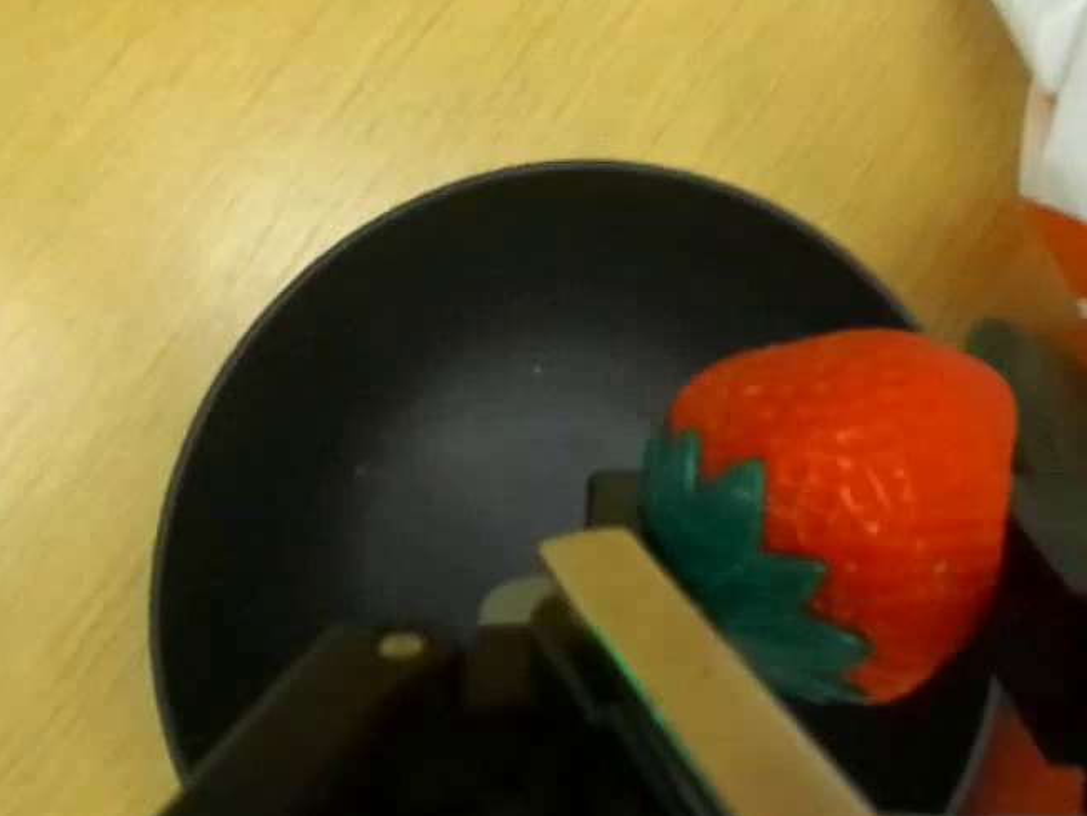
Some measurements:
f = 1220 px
[INFO] the black bowl vs the strawberry nearer: strawberry
[INFO] the strawberry width across (centimetres): 4
